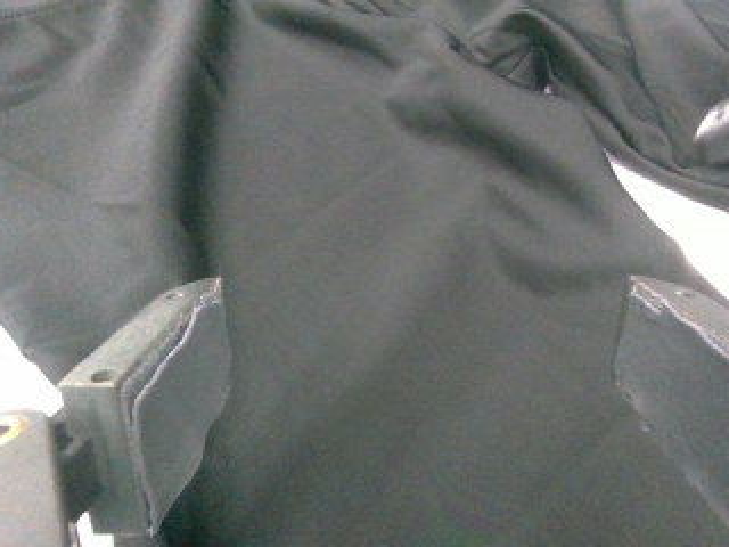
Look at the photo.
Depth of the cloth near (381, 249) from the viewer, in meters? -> ~0.170 m.
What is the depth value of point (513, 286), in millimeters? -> ~168 mm.
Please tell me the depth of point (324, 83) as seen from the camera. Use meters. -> ~0.207 m.
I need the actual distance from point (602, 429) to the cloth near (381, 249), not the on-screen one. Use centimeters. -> ~8.9 cm.
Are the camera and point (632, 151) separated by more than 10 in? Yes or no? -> No.
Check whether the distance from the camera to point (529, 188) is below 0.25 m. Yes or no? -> Yes.
